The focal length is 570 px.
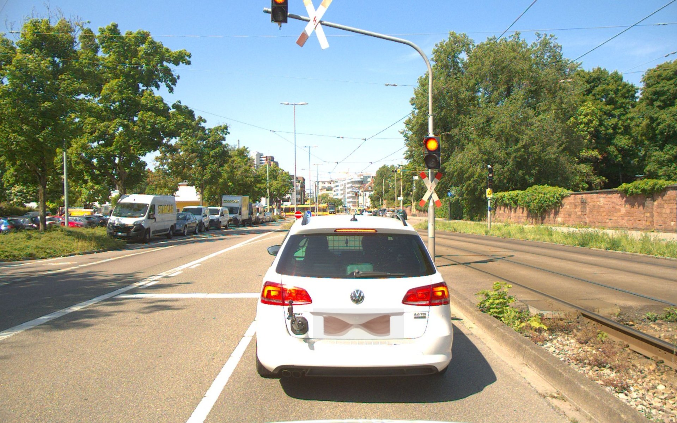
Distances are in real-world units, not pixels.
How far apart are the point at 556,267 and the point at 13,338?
10879mm

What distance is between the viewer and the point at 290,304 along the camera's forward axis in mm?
4457

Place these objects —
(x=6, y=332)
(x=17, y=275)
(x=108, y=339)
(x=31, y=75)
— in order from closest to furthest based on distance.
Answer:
(x=108, y=339), (x=6, y=332), (x=17, y=275), (x=31, y=75)

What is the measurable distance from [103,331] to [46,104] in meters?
20.7

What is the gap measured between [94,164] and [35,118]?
45.6ft

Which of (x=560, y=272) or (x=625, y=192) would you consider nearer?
(x=560, y=272)

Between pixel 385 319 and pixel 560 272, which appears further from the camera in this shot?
pixel 560 272

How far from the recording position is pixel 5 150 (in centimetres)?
2218

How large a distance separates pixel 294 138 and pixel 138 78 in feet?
56.0

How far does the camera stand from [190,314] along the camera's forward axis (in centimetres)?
836

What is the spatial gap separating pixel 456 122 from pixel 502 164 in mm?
9448

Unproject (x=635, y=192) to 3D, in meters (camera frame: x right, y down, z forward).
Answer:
(13.87, -0.69, 27.13)

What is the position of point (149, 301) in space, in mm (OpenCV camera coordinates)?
(-3234, 1485, 9449)

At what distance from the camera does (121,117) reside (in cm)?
3433

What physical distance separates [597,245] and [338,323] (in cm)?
1615

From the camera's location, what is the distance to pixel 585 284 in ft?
32.8

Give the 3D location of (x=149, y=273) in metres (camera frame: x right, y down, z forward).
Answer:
(-4.74, 1.52, 13.85)

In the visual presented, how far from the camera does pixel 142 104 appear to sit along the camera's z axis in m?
32.6

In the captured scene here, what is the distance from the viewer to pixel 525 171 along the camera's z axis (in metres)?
51.3

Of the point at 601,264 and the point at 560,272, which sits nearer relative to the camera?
the point at 560,272

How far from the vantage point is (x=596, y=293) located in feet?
29.7

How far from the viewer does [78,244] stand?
23.3 meters

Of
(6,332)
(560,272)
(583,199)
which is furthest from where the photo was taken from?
(583,199)
